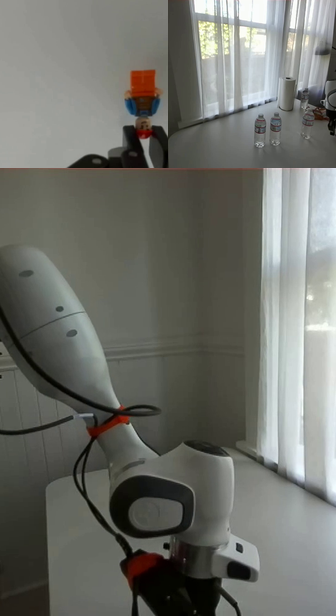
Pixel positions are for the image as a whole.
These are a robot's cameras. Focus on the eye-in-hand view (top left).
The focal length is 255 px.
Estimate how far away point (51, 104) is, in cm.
18.8
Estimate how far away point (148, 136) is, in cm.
16.5
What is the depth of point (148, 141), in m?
0.191
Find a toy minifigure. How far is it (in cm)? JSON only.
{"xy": [143, 104], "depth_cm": 16.3}
